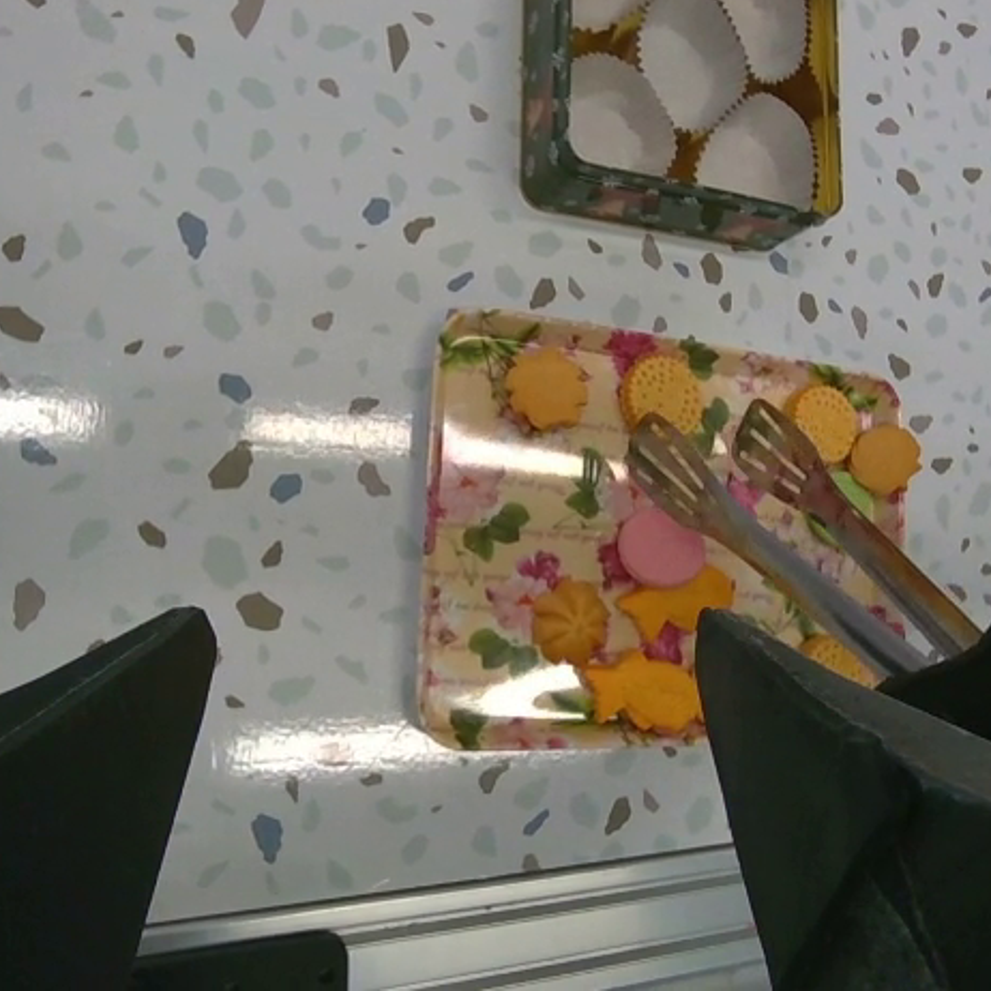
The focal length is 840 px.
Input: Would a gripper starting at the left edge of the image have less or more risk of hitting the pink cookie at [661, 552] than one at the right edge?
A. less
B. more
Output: A. less
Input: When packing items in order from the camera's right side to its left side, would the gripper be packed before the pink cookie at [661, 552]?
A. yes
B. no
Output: B. no
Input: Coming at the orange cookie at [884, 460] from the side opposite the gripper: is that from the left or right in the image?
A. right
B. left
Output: A. right
